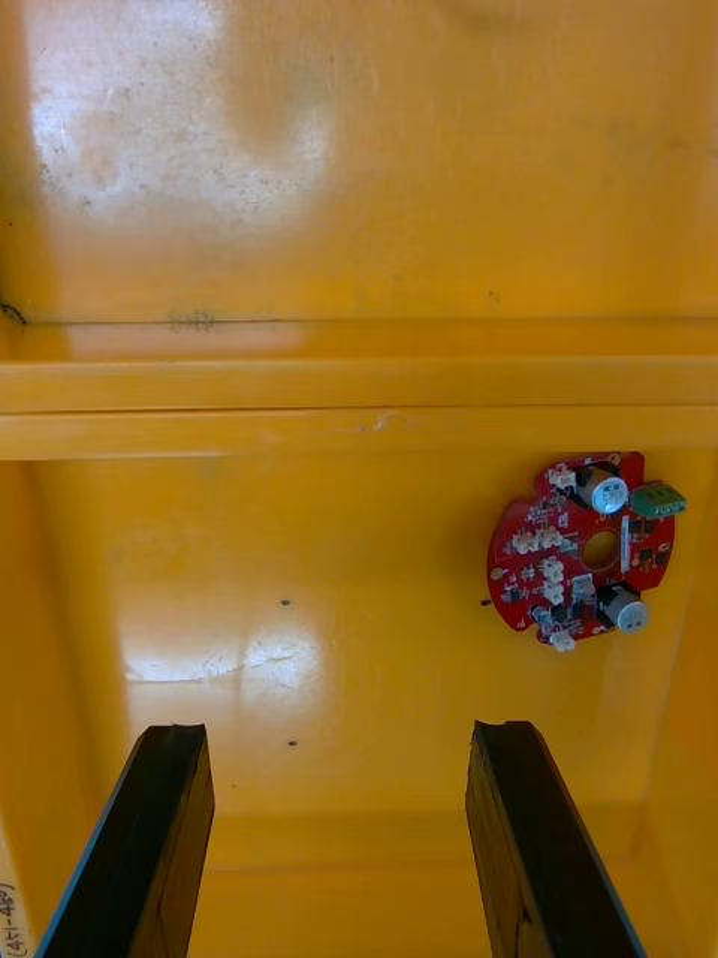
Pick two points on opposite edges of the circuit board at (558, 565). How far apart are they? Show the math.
Real size ≈ 7.6 cm
Endpoints: (504, 617), (631, 499)
Size in pixels = √((631 - 504)² + (617 - 499)²) = 173 px
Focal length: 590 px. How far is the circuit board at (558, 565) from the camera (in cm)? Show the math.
Distance = focal length × real size / size in pixels = 590 × 7.6 / 173 = 25.9 cm
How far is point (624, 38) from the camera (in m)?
0.204
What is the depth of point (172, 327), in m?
0.234
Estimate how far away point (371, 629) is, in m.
0.283
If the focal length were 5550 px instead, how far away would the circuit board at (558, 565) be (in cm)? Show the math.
Distance = focal length × real size / size in pixels = 5550 × 7.6 / 173 = 243.8 cm
